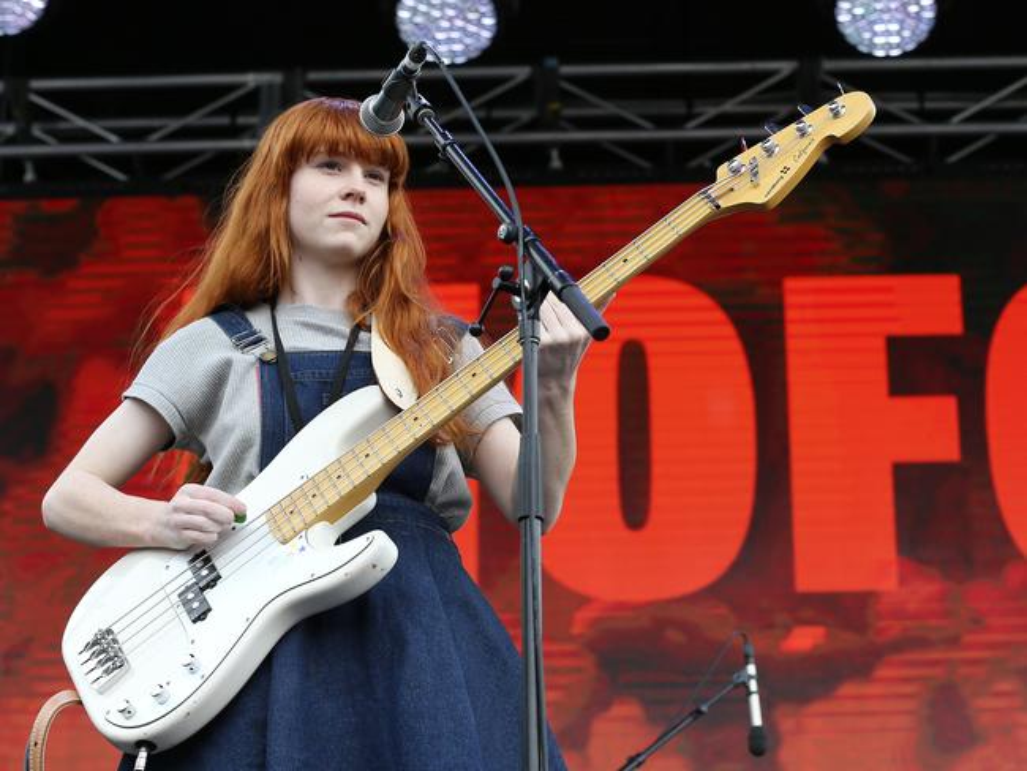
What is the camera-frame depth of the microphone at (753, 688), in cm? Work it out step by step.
Edge pixels: (750, 640), (756, 757)
Real size parallel to the image plane ≈ 36.6 cm
Size in pixels = √((756 - 750)² + (757 - 640)²) = 117 px
Focal length ≈ 1550 px
Depth = focal length × real size / size in pixels = 1550 × 36.6 / 117 = 484.9 cm
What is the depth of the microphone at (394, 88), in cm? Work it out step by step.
Edge pixels: (417, 42), (385, 135)
Real size parallel to the image plane ≈ 13.7 cm
Size in pixels = √((417 - 385)² + (135 - 42)²) = 98 px
Depth = focal length × real size / size in pixels = 1550 × 13.7 / 98 = 216.7 cm
